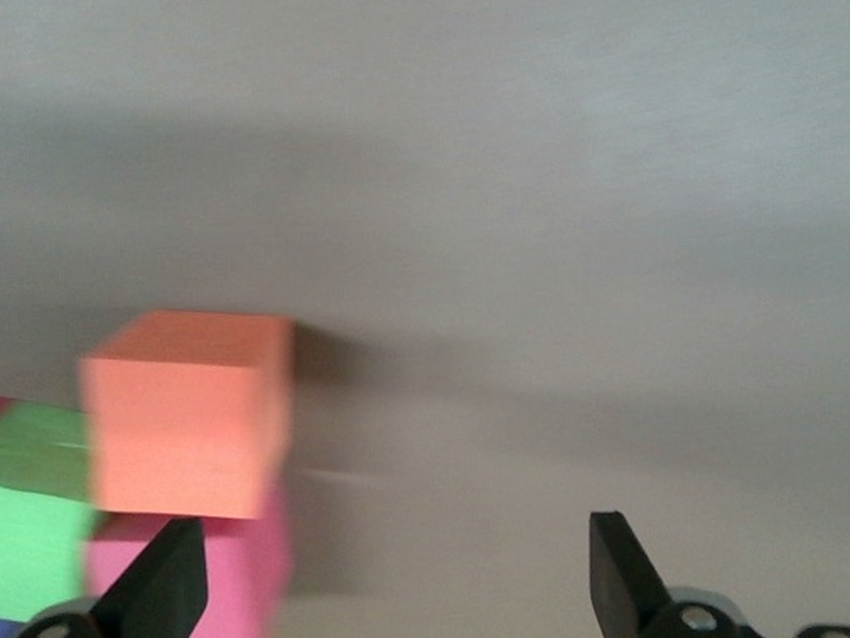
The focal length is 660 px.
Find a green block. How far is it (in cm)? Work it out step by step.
Pixel: (9, 517)
Opposite edges: (2, 617), (13, 405)
Size in the image = √((13 - 2)² + (617 - 405)²) = 212 px
True size ≈ 8.6 cm
Distance from the camera = focal length × true size / size in the image = 660 × 8.6 / 212 = 26.8 cm
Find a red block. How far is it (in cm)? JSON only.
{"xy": [186, 390], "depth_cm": 23.0}
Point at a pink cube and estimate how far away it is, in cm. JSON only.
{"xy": [248, 556], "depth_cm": 25.8}
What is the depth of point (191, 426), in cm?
23.4
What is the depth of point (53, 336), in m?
0.288
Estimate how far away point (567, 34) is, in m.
0.263
